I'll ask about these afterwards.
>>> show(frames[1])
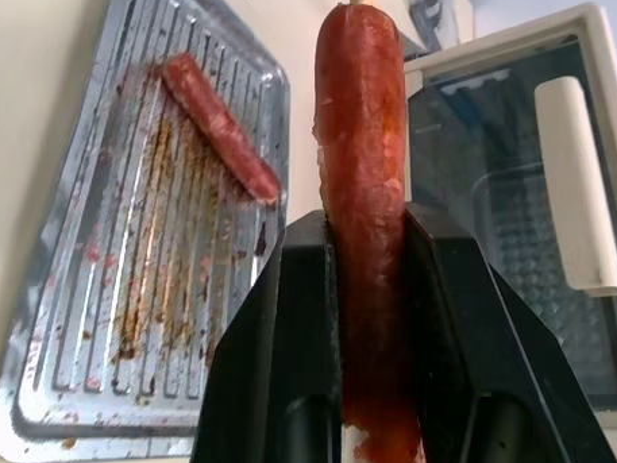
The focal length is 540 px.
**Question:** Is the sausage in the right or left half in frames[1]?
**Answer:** left

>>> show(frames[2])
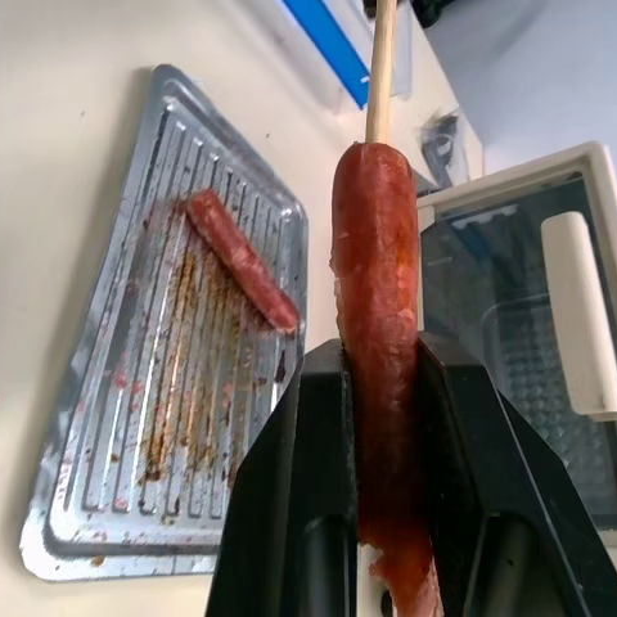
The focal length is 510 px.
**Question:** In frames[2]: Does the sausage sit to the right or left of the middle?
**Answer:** left

